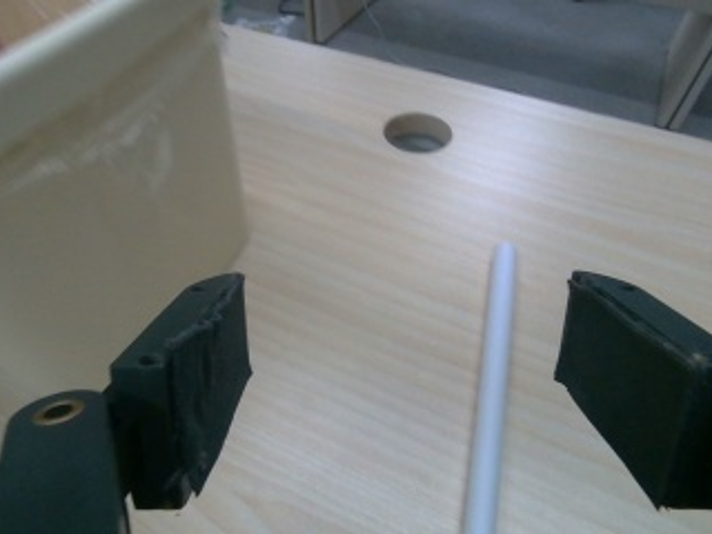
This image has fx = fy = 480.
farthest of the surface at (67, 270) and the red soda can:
Can't see any red soda can
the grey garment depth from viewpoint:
Not in frame
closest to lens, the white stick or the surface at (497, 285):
The white stick
